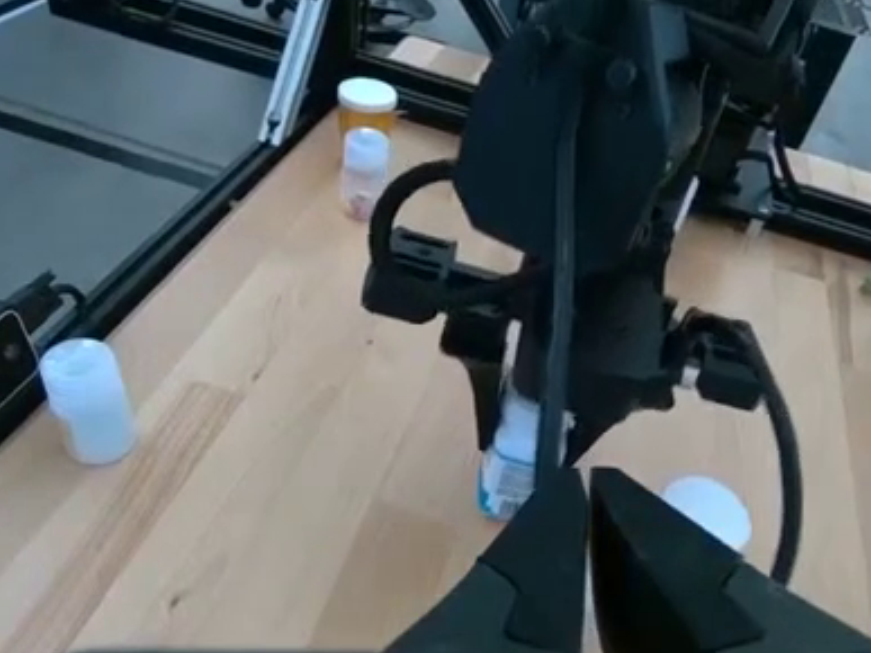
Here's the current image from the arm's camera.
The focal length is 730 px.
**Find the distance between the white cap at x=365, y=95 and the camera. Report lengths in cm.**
57.2 cm from the camera.

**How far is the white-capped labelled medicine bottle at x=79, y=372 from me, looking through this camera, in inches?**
About 13.5 in.

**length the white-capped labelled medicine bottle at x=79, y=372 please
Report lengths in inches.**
That's around 2.6 in.

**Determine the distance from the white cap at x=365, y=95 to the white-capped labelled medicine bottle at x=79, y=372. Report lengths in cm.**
The distance is about 33.1 cm.

